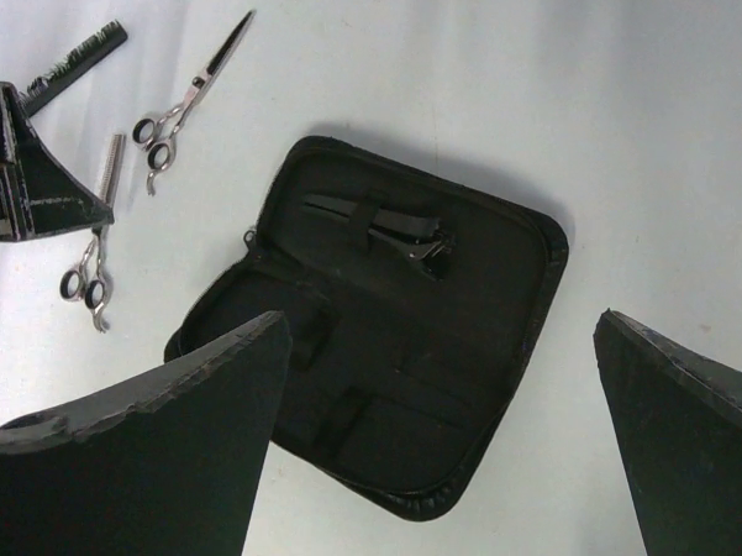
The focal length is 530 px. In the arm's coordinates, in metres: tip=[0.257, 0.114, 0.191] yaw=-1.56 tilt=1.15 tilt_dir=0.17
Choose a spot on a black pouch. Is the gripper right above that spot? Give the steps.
Black pouch: at (415, 328)
Where the gripper would land: (540, 357)
Gap right in the image ≈ -0.074 m
Gap up in the image ≈ 0.018 m
Image right, in the arm's axes = (cos(yaw), sin(yaw)) = (cos(-1.56), sin(-1.56)) = (0.011, -1.000)
Image up, in the arm's axes = (-sin(yaw), cos(yaw)) = (1.000, 0.011)
Move = gap right · image right + gap up · image up = -0.074 · (0.011, -1.000) + 0.018 · (1.000, 0.011) = (0.017, 0.074) m
New position = tip + move = (0.257, 0.114) + (0.017, 0.074) = (0.274, 0.188) m
Length of the move = √(0.017² + 0.074²) = 0.076 m
Lined up (within 0.02 m)? 0.076 ≥ 0.02, so no
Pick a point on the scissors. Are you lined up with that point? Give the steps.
Scissors: at (150, 135)
Where the gripper would land: (540, 357)
Gap right in the image ≈ -0.310 m
Gap up in the image ≈ 0.183 m
Image right, in the arm's axes = (cos(yaw), sin(yaw)) = (cos(-1.56), sin(-1.56)) = (0.011, -1.000)
Image up, in the arm's axes = (-sin(yaw), cos(yaw)) = (1.000, 0.011)
Move = gap right · image right + gap up · image up = -0.310 · (0.011, -1.000) + 0.183 · (1.000, 0.011) = (0.180, 0.312) m
New position = tip + move = (0.257, 0.114) + (0.180, 0.312) = (0.437, 0.426) m
Length of the move = √(0.180² + 0.312²) = 0.360 m
Lined up (within 0.02 m)? 0.360 ≥ 0.02, so no
